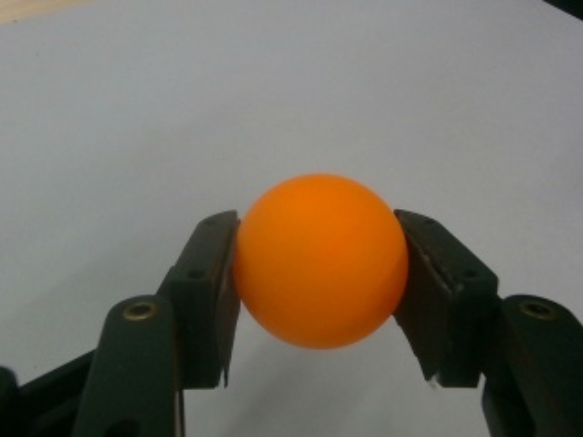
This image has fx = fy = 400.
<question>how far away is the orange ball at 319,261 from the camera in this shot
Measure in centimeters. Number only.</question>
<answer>6.8</answer>
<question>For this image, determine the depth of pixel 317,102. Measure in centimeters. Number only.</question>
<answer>24.2</answer>
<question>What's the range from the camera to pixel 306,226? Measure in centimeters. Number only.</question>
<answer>6.8</answer>
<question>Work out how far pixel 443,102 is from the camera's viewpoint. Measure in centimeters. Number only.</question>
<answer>26.4</answer>
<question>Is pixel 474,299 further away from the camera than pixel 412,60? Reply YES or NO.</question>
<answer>NO</answer>
